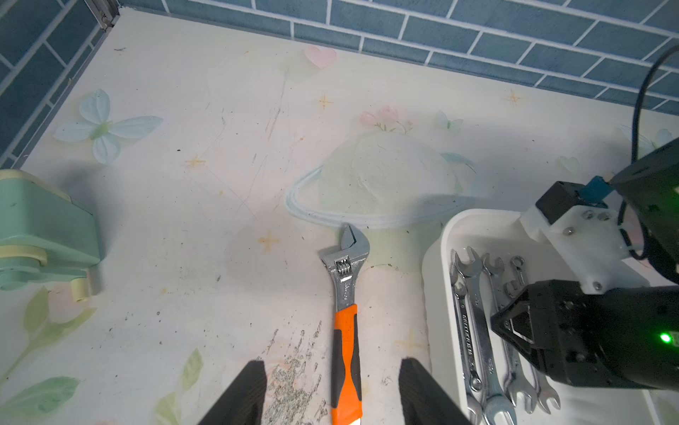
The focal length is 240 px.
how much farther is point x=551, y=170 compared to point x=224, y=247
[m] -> 0.094 m.
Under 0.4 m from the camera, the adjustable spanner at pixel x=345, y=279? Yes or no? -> Yes.
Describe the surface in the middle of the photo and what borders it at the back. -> It is a pale, worn surface printed with faded flowers, leaves and butterflies, bordered at the back by a blue-grey brick or tile pattern with light lines.
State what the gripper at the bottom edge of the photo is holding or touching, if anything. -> The gripper's two black fingers are open and don't appear to be holding anything.
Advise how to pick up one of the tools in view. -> Grasp the adjustable wrench across its orange and black handle, with a firm grip because its metal head is heavy.
